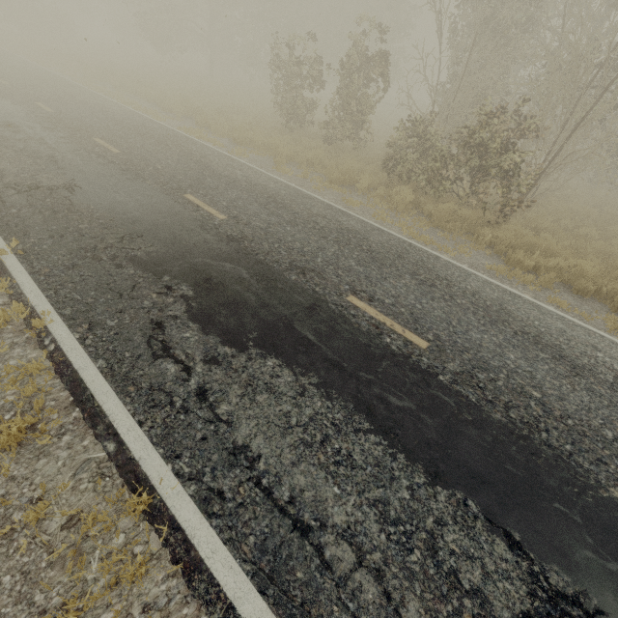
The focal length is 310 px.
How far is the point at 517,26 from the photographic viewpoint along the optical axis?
12641 millimetres

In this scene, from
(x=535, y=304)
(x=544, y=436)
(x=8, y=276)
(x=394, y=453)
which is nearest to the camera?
(x=394, y=453)

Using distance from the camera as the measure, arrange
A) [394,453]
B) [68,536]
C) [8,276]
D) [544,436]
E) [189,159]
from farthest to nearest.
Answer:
[189,159] > [8,276] > [544,436] > [394,453] > [68,536]

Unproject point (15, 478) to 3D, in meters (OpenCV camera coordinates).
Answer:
(-2.62, 1.52, 2.76)

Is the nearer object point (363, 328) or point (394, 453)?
point (394, 453)

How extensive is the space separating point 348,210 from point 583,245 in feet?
24.6

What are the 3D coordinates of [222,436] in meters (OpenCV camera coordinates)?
(-0.89, 1.31, 3.17)

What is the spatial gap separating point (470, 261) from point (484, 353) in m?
4.13

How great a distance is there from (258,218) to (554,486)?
6746mm

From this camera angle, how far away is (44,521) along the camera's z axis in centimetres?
257

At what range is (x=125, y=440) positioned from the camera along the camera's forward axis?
303cm

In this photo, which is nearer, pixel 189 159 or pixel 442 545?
pixel 442 545

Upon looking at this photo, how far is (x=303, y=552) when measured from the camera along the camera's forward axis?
8.36 ft

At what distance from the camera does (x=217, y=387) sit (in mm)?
3588

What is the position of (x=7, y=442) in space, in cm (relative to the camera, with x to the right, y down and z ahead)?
(-282, 125, 289)

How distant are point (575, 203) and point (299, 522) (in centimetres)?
1835

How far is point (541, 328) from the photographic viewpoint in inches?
226

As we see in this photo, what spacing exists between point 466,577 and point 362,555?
88 centimetres

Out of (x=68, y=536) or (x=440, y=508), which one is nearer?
(x=68, y=536)

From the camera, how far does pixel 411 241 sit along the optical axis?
8.01 metres

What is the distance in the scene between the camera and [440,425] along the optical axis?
144 inches

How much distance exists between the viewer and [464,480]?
319 centimetres

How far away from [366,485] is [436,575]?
831 mm
